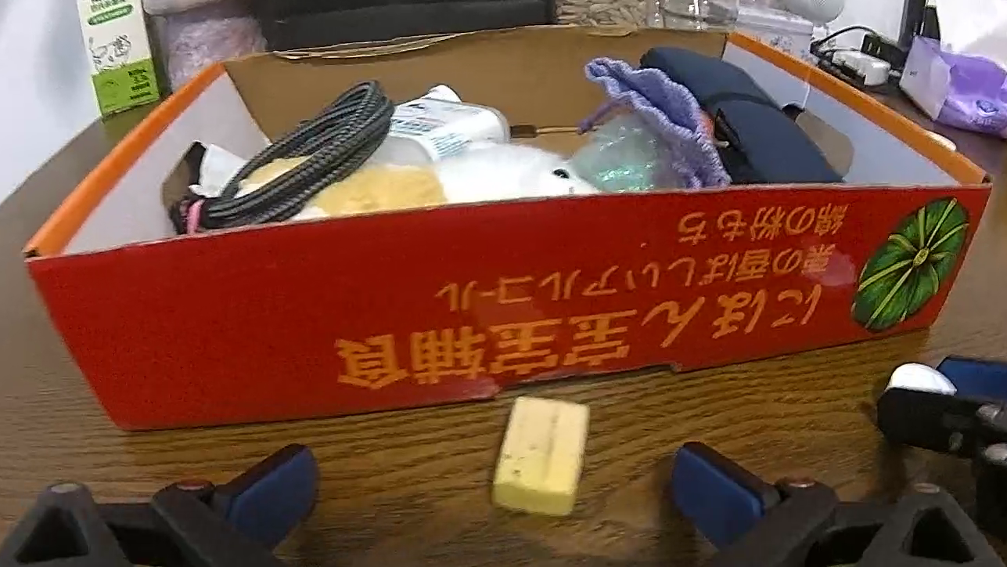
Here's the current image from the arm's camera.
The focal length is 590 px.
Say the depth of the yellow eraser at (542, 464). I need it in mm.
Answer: 148 mm
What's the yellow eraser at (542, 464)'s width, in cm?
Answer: 2.2 cm
